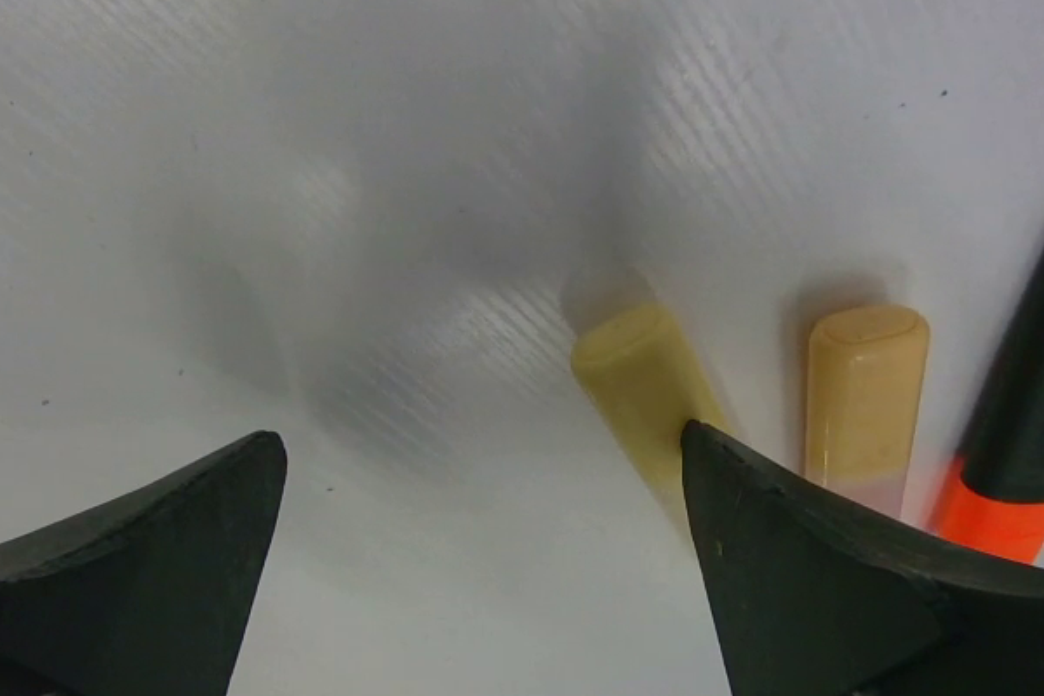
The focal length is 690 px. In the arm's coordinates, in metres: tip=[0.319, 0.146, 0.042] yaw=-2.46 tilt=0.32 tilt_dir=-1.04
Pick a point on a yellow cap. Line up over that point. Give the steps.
Yellow cap: at (867, 359)
Spot straight below the gripper: (478, 387)
Gap right in the image ≈ 0.082 m
Gap up in the image ≈ 0.016 m
Image right, in the arm's axes = (cos(yaw), sin(yaw)) = (cos(-2.46), sin(-2.46)) = (-0.777, -0.630)
Image up, in the arm's axes = (-sin(yaw), cos(yaw)) = (0.630, -0.777)
Move = gap right · image right + gap up · image up = 0.082 · (-0.777, -0.630) + 0.016 · (0.630, -0.777) = (-0.054, -0.064) m
New position = tip + move = (0.319, 0.146) + (-0.054, -0.064) = (0.265, 0.082) m
Distance to move = √((-0.054)² + (-0.064)²) = 0.084 m
Lined up to begin with (within 0.02 m)? 0.084 ≥ 0.02, so no
